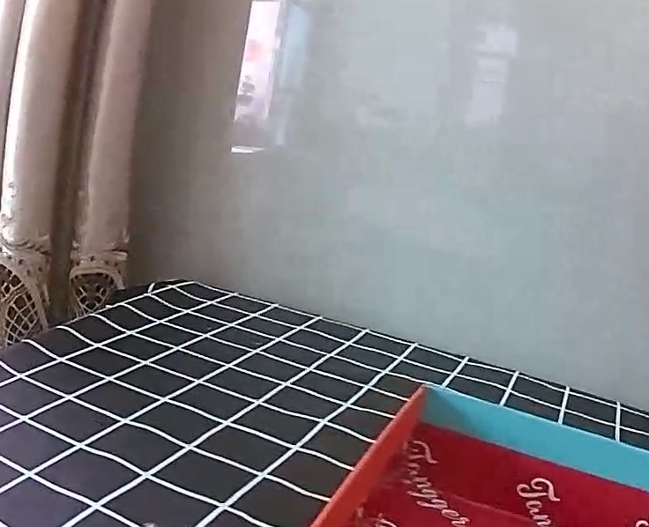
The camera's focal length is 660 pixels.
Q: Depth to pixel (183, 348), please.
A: It's about 0.475m away.
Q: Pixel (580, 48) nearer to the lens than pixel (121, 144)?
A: Yes.
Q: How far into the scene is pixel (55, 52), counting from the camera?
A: The depth is 0.558m.
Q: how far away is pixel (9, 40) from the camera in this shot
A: Maybe 0.557m.
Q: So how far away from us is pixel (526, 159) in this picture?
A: It's roughly 0.544m from the lens.
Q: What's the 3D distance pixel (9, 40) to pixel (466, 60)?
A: About 0.422m.
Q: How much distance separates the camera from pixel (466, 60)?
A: Its depth is about 0.557m.
